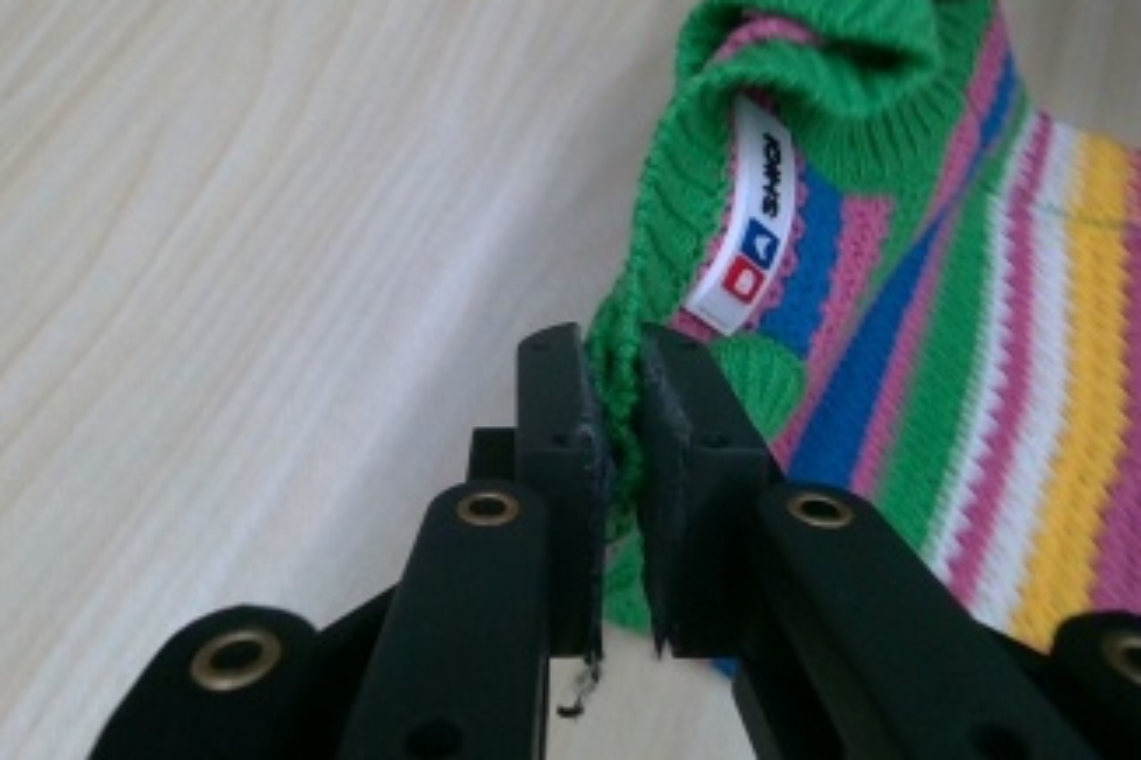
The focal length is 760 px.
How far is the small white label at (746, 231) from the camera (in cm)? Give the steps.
True size ≈ 3.7 cm
Endpoints: (722, 330), (774, 119)
Size in the image = √((774 - 722)² + (330 - 119)²) = 217 px
Distance = focal length · true size / size in the image = 760 · 3.7 / 217 = 13.0 cm
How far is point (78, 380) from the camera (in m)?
0.183
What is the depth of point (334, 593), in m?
0.164
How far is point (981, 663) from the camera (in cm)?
5.3
